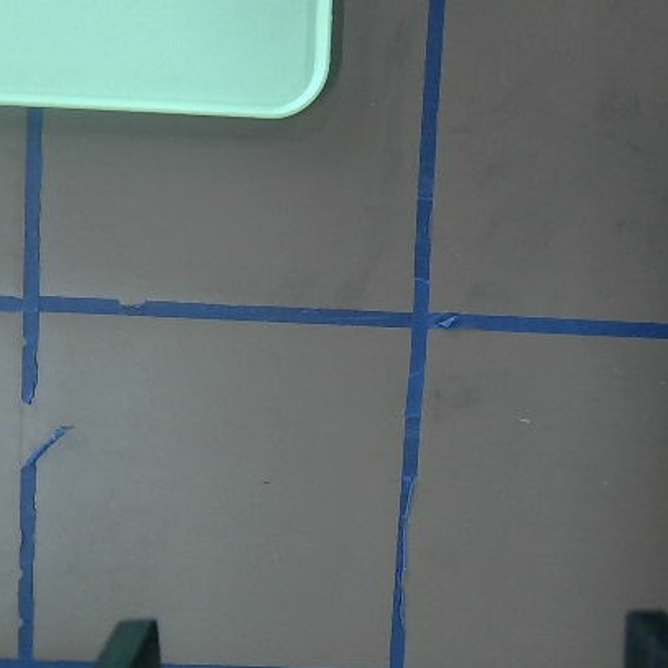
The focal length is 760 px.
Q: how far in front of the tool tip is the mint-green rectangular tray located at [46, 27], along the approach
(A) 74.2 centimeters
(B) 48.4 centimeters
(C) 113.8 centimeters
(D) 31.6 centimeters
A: (D)
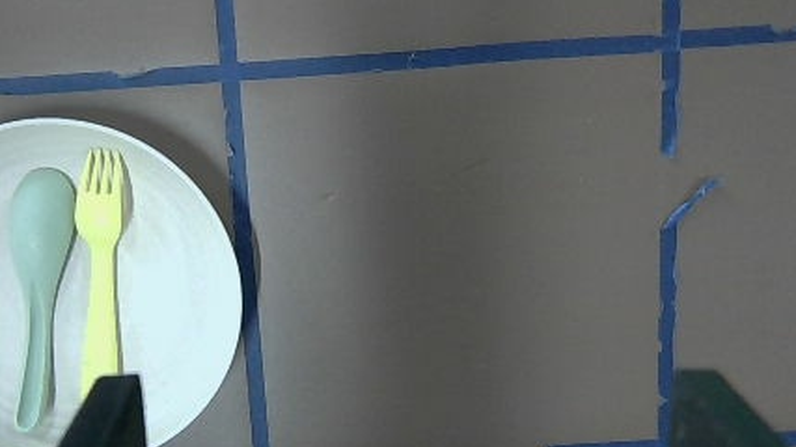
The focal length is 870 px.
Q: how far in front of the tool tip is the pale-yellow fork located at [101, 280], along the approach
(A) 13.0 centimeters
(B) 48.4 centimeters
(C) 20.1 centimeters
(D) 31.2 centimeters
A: (D)
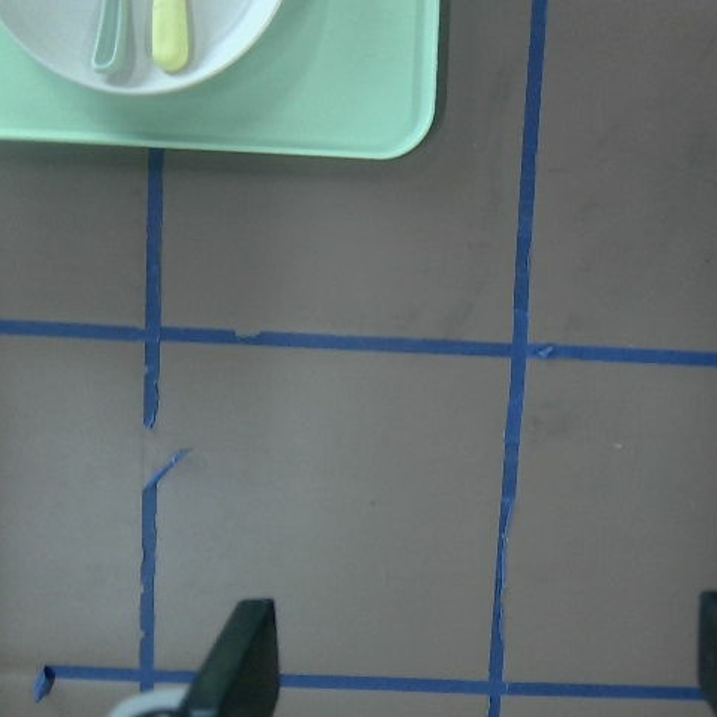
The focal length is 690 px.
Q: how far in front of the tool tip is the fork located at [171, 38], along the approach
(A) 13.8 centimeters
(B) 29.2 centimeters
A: (B)
